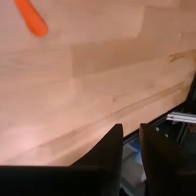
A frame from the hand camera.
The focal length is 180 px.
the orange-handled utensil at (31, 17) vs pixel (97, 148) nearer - Pixel (97, 148)
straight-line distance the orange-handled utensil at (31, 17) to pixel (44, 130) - 14.8 centimeters
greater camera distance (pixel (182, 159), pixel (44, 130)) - Pixel (44, 130)
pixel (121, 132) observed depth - 8.9 centimeters
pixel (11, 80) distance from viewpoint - 19.7 centimeters
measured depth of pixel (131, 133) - 43.1 centimeters
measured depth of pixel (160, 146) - 7.1 centimeters
